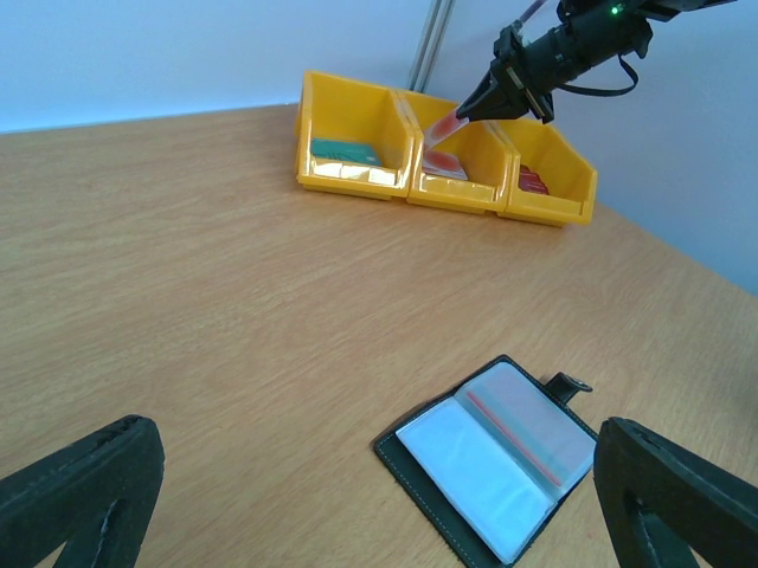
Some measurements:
the card holder at pixel column 464, row 539 lateral position vs fingertips	5.0 cm right.
TCP to the card holder at pixel column 464, row 539 along tool axis	10.5 cm.
gripper line to the card holder at pixel column 464, row 539, vertical (wrist cam)	18.1 cm down.
